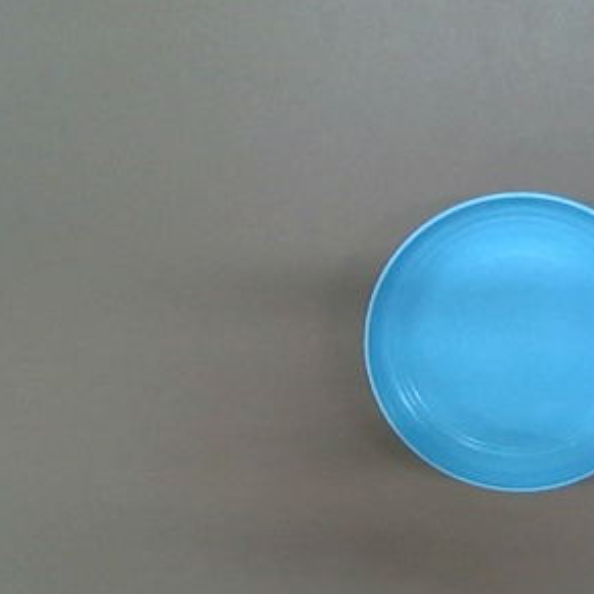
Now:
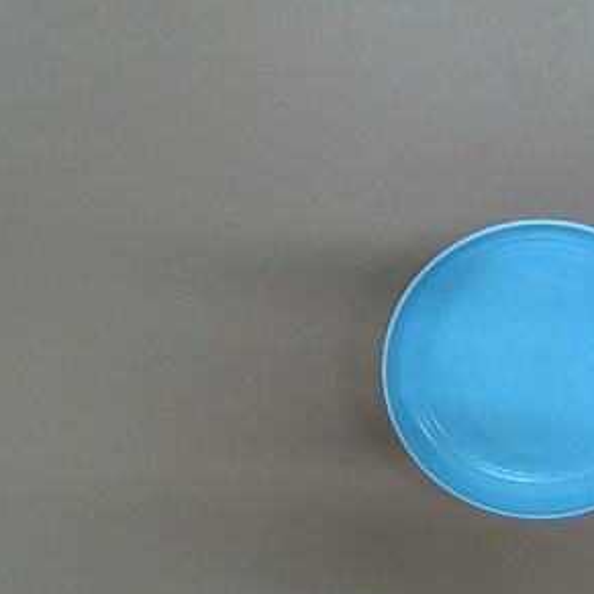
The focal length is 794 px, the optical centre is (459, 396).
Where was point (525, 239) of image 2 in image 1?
[502, 213]
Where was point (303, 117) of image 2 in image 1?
[280, 98]
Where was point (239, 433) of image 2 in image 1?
[227, 415]
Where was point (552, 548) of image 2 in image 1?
[538, 522]
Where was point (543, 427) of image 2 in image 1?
[526, 400]
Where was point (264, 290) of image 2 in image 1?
[247, 271]
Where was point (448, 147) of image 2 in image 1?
[423, 125]
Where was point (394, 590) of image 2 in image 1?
[384, 569]
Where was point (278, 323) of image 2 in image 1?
[262, 303]
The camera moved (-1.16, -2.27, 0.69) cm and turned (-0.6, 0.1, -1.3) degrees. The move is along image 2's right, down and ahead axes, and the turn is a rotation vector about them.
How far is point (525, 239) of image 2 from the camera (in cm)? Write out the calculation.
In image 1: (502, 213)
Lens distortion: small
With the camera's turn undone = (502, 213) rotated by (0.6, -0.1, 1.3) degrees = (505, 205)
Shift in y = 205 - 239 = -34 px
Pixels from centre = 205 - 396 = -191 px
Depth = (focal length * move down - pixels from centre * move ahead) / shift = (794 * (-2.27) - (-191) * 0.69) / (-34) = (-1802.38 - (-131.79)) / (-34) = -1670.59 / (-34) = 49.1 cm
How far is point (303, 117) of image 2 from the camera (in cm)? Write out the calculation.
In image 1: (280, 98)
Lens distortion: small
With the camera's turn undone = (280, 98) rotated by (0.6, -0.1, 1.3) degrees = (285, 84)
Shift in y = 84 - 117 = -33 px
Pixels from centre = 84 - 396 = -312 px
Depth = (focal length * move down - pixels from centre * move ahead) / shift = (794 * (-2.27) - (-312) * 0.69) / (-33) = (-1802.38 - (-215.28)) / (-33) = -1587.1 / (-33) = 48.1 cm
